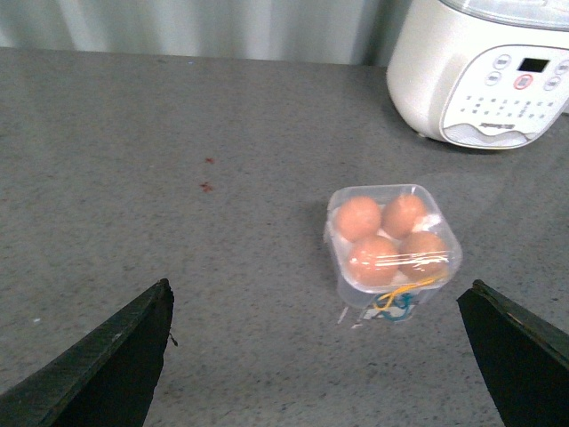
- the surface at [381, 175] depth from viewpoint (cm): 44.3
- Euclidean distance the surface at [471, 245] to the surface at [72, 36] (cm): 67.8
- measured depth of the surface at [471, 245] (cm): 37.8
